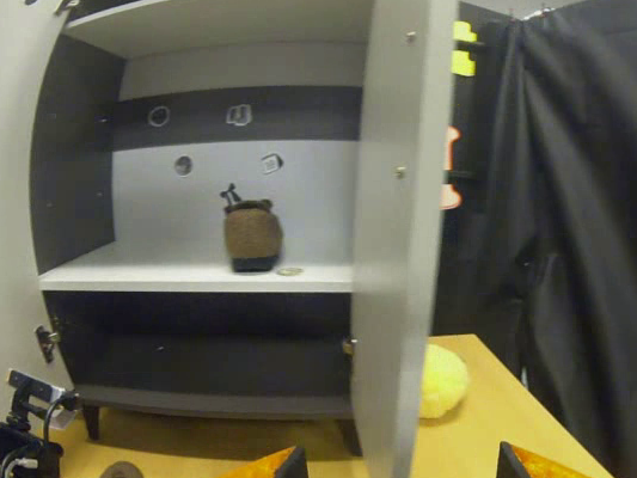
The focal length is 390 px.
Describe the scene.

A small grey and white cabinet stands with its doors open on a pale yellowish-brown surface. Inside, a brown and black object sits on a white shelf, and a fluffy yellow object lies behind the right door. Black curtains hang in the background, and orange-tipped gripper fingers show at the bottom edge.

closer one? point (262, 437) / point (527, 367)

Point (262, 437).

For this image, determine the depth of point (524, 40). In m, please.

Around 1.124m.

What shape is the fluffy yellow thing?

Roundish, like a ball

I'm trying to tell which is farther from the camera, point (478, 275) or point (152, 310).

Point (478, 275).

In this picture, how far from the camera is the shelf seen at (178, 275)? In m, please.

Around 0.480m.

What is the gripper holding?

Nothing visible

